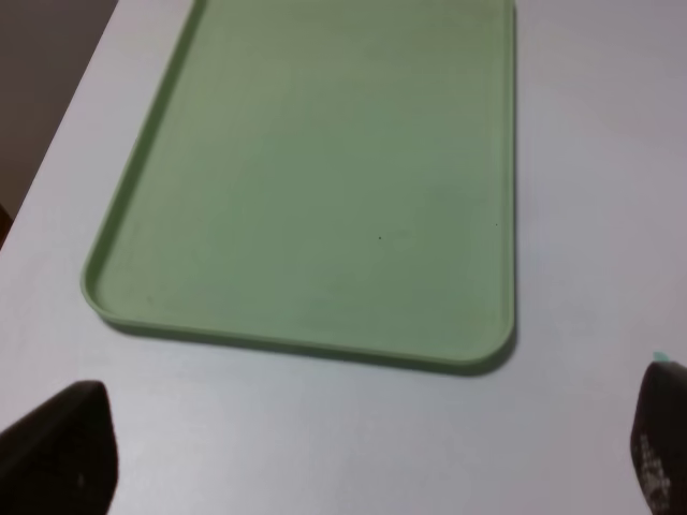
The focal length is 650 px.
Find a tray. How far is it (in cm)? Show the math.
Position in the image: (313, 199)
Endpoints: (119, 185), (512, 185)
Apparent span = 512 - 119 = 393 px
Actual span: about 27.5 cm
Distance = focal length * actual span / apparent span = 650 * 27.5 / 393 = 45.5 cm
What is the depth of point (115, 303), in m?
0.412
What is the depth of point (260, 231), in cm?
44.2
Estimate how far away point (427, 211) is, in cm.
44.9
